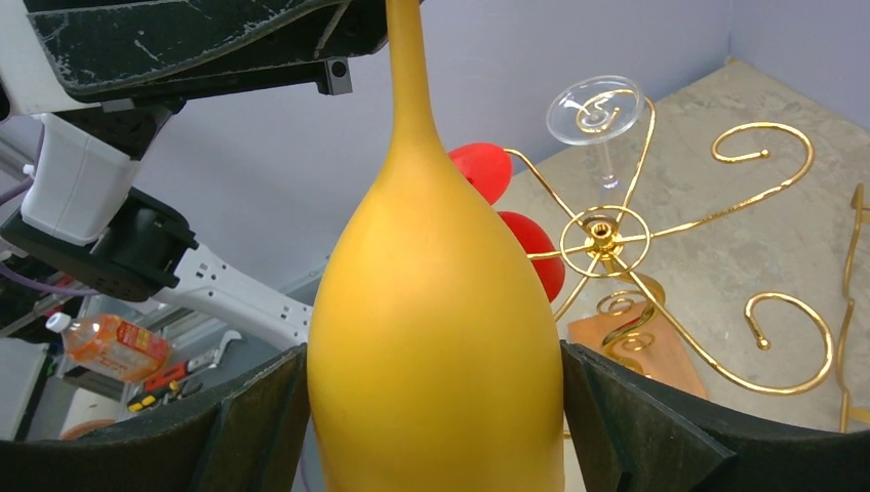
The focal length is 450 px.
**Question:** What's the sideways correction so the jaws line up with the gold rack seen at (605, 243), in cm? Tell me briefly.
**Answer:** Something like 10.8cm to the right.

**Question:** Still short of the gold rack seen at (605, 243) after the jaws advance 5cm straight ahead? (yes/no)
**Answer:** yes

